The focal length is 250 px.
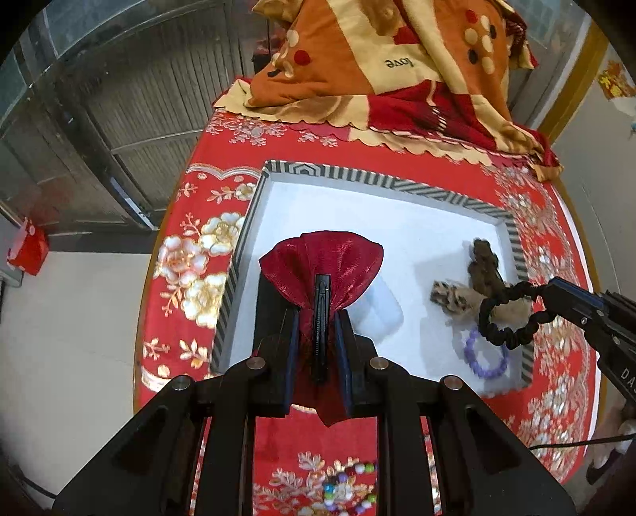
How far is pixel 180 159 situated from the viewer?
0.772m

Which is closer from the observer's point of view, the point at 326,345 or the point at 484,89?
the point at 326,345

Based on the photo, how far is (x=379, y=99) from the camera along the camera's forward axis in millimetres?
330

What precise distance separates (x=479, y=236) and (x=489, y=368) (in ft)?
0.555

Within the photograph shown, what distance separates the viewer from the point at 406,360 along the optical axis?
0.211 meters

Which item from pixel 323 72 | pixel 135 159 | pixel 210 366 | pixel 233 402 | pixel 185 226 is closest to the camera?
pixel 233 402

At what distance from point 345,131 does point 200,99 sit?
52.1 cm

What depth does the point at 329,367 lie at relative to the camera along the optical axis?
111mm

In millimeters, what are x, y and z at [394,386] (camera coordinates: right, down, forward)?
(25, 39, 66)

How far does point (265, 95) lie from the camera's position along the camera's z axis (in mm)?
340

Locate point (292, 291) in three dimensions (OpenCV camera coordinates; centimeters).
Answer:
(-1.1, 1.6, 12.4)

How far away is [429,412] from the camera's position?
0.063 metres

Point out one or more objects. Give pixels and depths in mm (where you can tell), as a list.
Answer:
- red satin pouch [322, 258]: 123 mm
- white tray [358, 175]: 261 mm
- multicoloured bead bracelet [350, 492]
- purple bead bracelet [487, 357]
- red bag [28, 246]
- black beaded bracelet [509, 318]

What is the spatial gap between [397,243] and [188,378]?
0.793 ft

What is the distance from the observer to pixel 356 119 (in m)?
0.334

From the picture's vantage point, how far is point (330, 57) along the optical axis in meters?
0.310

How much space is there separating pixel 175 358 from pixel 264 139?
311 mm

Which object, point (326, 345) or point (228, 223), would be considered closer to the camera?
point (326, 345)
